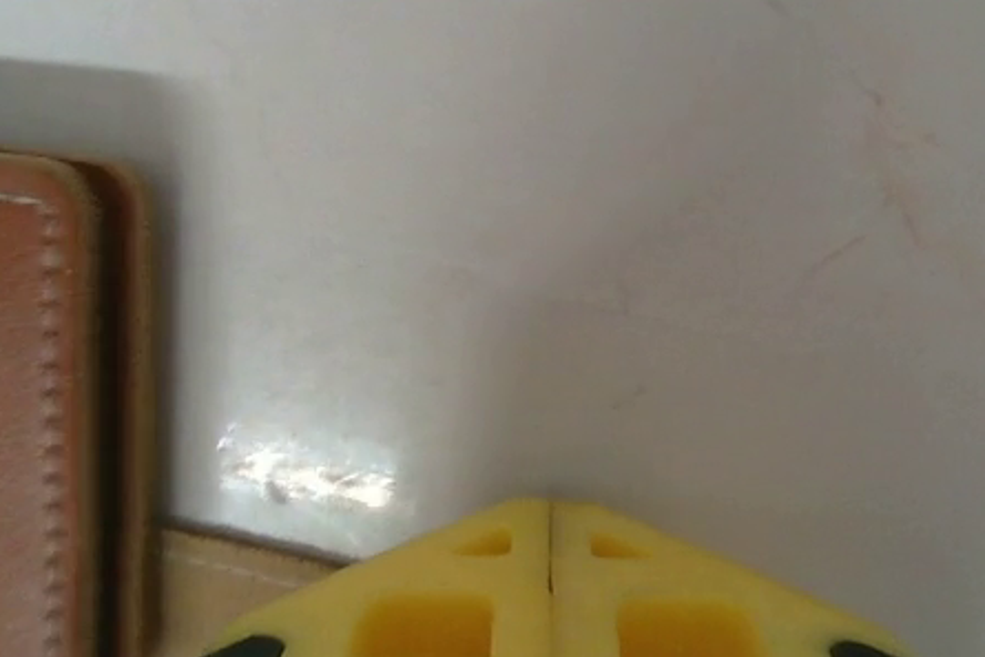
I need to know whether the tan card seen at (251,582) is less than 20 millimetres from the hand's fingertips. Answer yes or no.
no
